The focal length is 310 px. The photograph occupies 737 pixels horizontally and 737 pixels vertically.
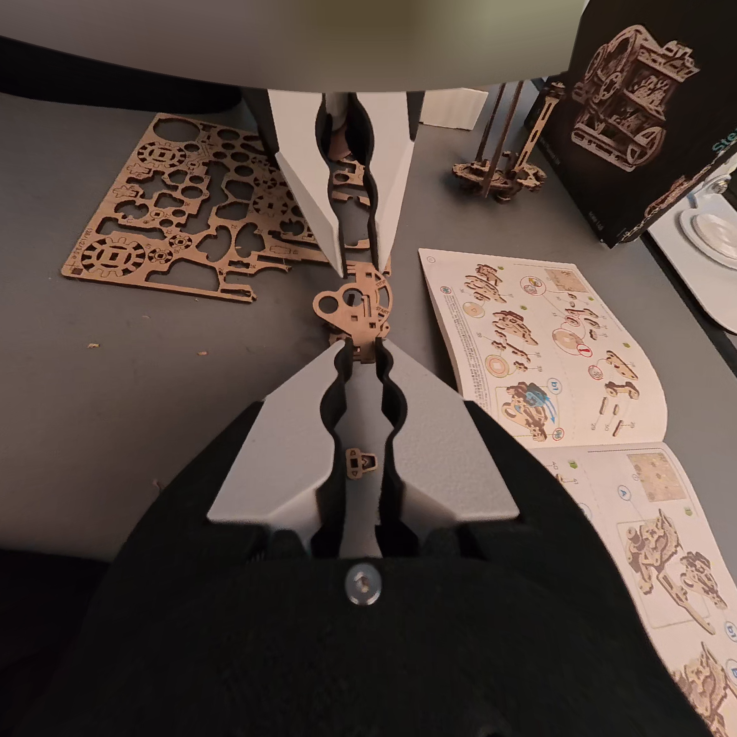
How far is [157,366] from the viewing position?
15.6cm

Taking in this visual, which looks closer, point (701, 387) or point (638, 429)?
point (638, 429)

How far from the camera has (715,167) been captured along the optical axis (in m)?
0.227

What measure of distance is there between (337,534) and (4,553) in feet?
0.394

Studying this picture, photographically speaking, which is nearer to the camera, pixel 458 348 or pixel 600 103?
pixel 458 348

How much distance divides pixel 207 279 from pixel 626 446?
0.898ft

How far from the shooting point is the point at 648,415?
0.193m

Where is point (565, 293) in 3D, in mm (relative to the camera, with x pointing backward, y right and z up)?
(-234, 149, 57)

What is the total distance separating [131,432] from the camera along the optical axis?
0.140 meters

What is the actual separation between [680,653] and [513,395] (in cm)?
13.8

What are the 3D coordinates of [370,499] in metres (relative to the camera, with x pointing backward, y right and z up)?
(-0.149, 0.001, -0.063)

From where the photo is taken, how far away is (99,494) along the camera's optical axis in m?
0.128

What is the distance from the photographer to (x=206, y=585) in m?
0.050

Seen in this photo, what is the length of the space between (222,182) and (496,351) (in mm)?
222

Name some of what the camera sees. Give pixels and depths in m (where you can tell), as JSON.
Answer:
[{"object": "partly built wooden assembly", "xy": [498, 179]}, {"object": "dark product box", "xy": [638, 119], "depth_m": 0.247}]

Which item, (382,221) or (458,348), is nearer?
(382,221)

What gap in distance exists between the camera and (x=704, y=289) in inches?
11.00

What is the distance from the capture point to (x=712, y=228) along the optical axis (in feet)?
1.042
